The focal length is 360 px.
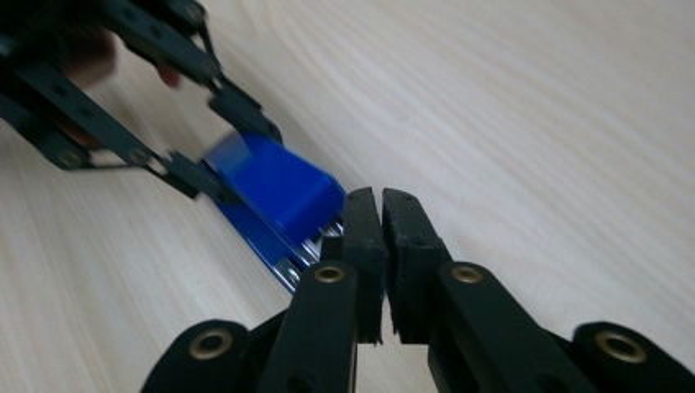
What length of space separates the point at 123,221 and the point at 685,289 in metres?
0.310

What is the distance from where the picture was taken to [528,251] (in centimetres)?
19.0

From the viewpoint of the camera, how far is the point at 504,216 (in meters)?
0.198

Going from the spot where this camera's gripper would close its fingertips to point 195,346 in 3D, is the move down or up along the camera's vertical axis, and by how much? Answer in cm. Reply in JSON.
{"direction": "down", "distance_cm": 1.7}

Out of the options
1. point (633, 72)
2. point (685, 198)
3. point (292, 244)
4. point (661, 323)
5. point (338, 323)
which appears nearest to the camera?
point (338, 323)

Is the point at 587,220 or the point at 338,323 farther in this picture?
the point at 587,220

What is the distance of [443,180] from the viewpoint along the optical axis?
20.9 cm

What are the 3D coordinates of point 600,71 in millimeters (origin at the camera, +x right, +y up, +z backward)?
(163, 80, -227)

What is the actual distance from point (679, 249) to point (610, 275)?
0.129 feet

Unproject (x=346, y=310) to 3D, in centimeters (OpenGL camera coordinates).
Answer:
(0.0, -1.9, -6.1)

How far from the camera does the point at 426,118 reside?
225mm

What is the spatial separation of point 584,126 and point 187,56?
8.71 inches

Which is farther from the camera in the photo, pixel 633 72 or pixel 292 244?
pixel 633 72

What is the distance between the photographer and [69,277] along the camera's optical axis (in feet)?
0.681

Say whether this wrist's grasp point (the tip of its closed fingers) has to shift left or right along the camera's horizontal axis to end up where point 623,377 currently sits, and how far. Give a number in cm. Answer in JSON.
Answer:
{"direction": "right", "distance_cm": 3.0}

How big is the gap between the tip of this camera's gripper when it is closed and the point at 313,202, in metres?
0.040

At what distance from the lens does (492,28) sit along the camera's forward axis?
0.247 metres

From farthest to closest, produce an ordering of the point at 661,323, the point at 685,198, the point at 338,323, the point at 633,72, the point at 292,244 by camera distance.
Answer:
1. the point at 633,72
2. the point at 685,198
3. the point at 661,323
4. the point at 292,244
5. the point at 338,323

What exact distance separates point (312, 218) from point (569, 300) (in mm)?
138

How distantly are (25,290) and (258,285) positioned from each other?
0.458 ft

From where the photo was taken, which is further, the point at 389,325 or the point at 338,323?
the point at 389,325

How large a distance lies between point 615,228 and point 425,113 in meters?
0.123

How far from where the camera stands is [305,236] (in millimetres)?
149

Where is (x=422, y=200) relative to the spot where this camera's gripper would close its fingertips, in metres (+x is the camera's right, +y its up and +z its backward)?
(0.034, 0.004, -0.093)

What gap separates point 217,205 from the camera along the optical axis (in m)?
0.203

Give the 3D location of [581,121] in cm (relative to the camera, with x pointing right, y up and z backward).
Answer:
(14.2, 4.5, -21.5)

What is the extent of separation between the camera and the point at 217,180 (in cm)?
15.9
